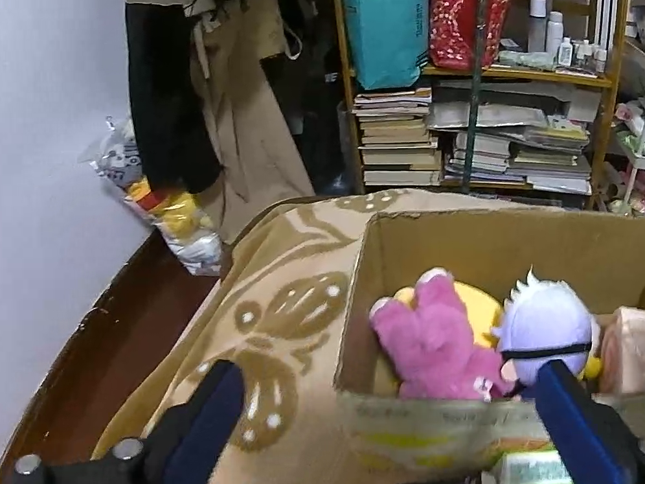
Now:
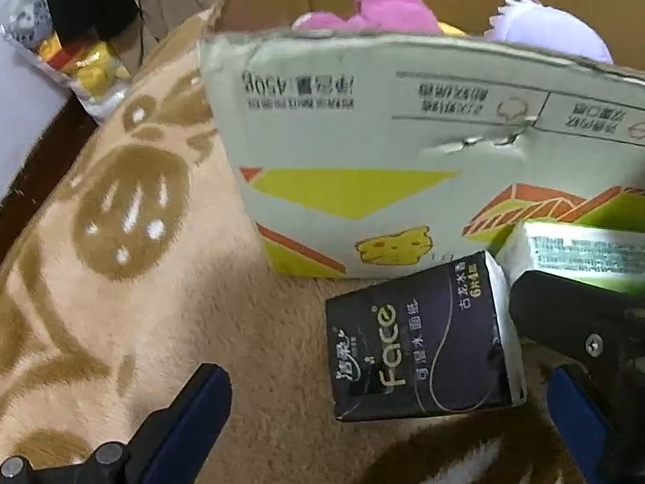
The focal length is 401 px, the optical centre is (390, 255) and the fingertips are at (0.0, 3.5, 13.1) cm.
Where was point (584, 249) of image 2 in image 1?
[543, 467]
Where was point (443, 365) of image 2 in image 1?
out of view
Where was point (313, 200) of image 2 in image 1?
[388, 443]
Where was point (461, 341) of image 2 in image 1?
out of view
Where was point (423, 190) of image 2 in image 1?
[447, 442]
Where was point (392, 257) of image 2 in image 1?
[432, 465]
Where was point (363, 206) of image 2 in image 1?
[415, 446]
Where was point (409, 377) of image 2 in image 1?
out of view
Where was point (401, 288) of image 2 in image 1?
out of view
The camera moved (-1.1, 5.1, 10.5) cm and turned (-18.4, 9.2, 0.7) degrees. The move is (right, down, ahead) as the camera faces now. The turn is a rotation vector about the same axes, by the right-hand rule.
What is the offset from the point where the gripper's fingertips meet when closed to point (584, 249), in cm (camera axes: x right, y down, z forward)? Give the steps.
Match in image 1: (543, 467)
Lens distortion: too large to triangulate
Estimated depth ≈ 11.9 cm
Right of the camera ≈ 6.3 cm
Down from the camera ≈ -0.2 cm
Offset = (right, down, depth) - fingertips = (6.3, -0.2, 11.9) - (0.0, 3.5, 13.1) = (6.3, -3.7, -1.2) cm
Would closing now pinch that exact spot? no
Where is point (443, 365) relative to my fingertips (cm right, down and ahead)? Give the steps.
Match in image 1: out of view, so can't triangulate
Estimated depth ≈ 11.4 cm
Right of the camera = (x - centre x) * depth / focal length = (443 - 390) * 11.4 / 401 = 1.5 cm
Down from the camera = (y - centre y) * depth / focal length = (365 - 255) * 11.4 / 401 = 3.1 cm
Offset = (right, down, depth) - fingertips = (1.5, 3.1, 11.4) - (0.0, 3.5, 13.1) = (1.5, -0.4, -1.7) cm
Would closing now pinch that exact spot? yes
